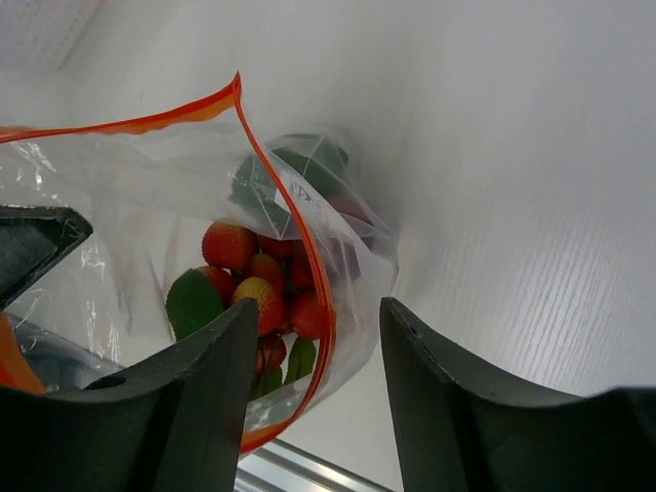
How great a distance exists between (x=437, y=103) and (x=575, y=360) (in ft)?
0.698

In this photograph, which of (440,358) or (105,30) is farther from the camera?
(105,30)

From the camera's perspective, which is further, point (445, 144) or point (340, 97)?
point (340, 97)

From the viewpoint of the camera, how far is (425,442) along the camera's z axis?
80mm

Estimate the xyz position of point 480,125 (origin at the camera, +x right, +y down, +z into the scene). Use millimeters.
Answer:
(113, -92, 295)

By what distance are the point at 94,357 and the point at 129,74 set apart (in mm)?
296

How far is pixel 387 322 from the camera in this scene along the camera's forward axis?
13.1 centimetres

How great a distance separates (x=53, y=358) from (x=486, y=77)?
0.506 m

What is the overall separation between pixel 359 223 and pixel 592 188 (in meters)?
0.163

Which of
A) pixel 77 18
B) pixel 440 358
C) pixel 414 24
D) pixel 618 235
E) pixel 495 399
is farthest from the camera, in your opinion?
pixel 77 18

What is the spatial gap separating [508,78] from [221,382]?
11.54 inches

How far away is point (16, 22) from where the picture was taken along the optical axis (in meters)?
0.409

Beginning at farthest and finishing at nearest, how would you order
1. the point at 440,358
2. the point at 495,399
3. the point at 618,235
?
the point at 618,235
the point at 440,358
the point at 495,399

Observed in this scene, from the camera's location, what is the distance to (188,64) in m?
0.373

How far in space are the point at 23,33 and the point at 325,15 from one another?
32.0 cm

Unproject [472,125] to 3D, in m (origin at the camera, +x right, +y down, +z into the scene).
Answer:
(0.107, -0.092, 0.297)

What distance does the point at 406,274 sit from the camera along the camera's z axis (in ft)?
1.041

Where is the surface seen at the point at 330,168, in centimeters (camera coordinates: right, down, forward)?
(0.2, -6.4, 31.9)

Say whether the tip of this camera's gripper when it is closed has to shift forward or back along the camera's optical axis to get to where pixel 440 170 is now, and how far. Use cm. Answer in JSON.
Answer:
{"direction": "forward", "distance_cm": 15.7}

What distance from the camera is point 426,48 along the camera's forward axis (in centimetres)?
30.5

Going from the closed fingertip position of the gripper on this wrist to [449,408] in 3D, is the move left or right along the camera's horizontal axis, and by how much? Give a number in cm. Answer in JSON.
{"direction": "right", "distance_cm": 2.3}

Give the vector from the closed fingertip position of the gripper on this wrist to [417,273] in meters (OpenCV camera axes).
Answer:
(0.074, -0.002, 0.166)

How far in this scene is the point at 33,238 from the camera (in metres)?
0.147

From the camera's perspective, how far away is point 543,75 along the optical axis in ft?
0.921

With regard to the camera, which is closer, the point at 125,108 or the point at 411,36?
the point at 411,36

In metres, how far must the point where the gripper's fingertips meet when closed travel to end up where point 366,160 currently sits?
0.200

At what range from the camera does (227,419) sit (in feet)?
0.323
